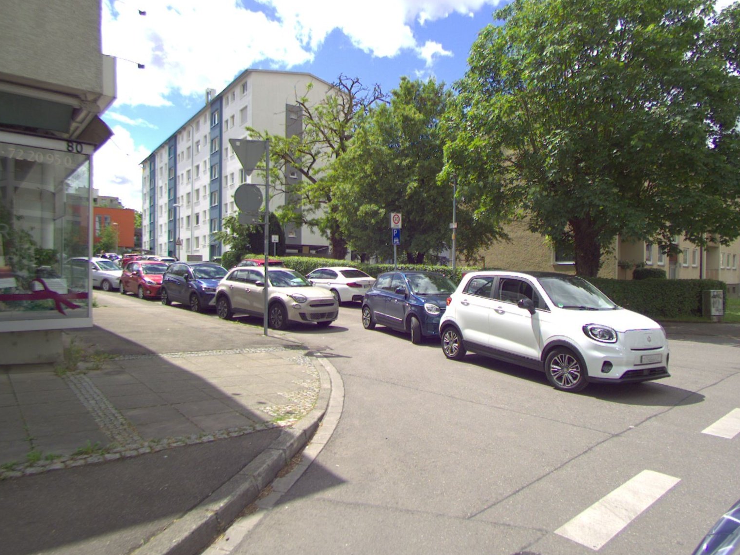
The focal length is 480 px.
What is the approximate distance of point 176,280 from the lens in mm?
16228

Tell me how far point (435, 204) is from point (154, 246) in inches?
2472

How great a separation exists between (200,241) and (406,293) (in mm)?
45796

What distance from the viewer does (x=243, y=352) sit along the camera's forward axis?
8.10 meters

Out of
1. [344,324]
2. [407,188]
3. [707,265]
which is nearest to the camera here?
[344,324]

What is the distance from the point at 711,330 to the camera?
1440 centimetres

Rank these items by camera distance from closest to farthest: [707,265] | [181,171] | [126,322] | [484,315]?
1. [484,315]
2. [126,322]
3. [707,265]
4. [181,171]

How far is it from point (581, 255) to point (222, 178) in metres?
36.9

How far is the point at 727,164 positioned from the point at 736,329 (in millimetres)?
4674

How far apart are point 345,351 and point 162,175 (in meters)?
65.0

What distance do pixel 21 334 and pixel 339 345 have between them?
5254 mm

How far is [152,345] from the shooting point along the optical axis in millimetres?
7921

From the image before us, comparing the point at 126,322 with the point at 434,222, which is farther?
the point at 434,222

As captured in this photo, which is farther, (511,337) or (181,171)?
(181,171)

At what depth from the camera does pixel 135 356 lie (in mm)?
7040

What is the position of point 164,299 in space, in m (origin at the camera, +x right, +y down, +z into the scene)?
(-7.52, 0.77, 17.28)

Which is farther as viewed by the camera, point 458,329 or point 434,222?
point 434,222

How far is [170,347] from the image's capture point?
785cm

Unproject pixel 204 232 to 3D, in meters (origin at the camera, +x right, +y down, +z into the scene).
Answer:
(-17.91, -4.62, 51.33)

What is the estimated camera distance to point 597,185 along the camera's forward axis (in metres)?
15.1

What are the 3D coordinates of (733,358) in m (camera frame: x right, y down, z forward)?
(6.87, 1.48, 9.37)

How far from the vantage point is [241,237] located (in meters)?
32.8

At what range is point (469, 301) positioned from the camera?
8.30m
